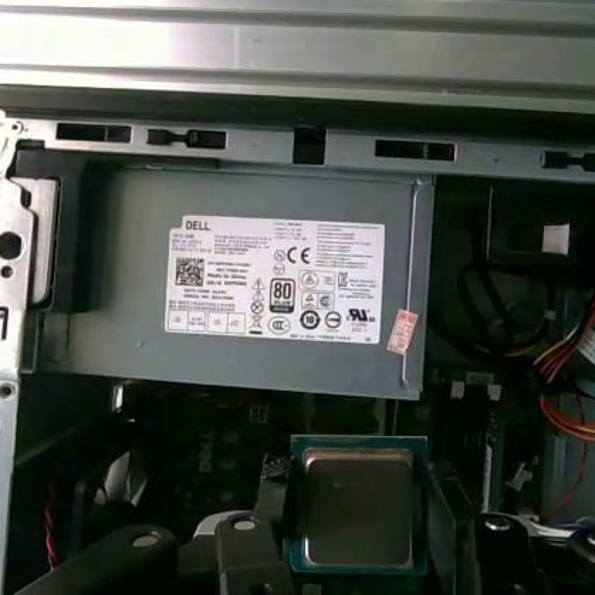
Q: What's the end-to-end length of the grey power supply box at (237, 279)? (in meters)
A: Approximately 0.121 meters
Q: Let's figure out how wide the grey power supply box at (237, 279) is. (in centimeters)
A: Approximately 7.7 centimeters
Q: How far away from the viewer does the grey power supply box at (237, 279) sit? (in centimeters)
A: Approximately 20.3 centimeters
